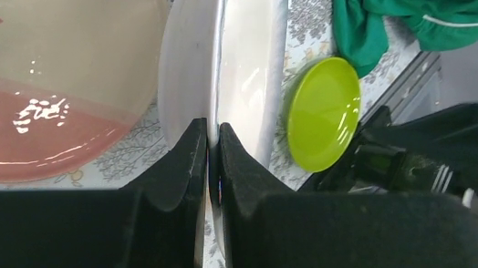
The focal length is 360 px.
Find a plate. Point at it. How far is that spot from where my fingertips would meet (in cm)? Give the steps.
Where the fingertips would meet: at (212, 128), depth ≈ 14.9 cm
Plate: at (325, 109), depth ≈ 47.2 cm
Forward = object depth - fingertip depth = 47.2 - 14.9 = 32.3 cm
Right of the fingertips ≈ 14.6 cm
Down from the fingertips ≈ 1.4 cm
Distance = √(forward² + right² + down²) = √(32.3² + 14.6² + 1.4²) = 35.5 cm
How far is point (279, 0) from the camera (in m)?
0.258
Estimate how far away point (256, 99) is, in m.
0.267
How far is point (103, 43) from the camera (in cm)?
27.7
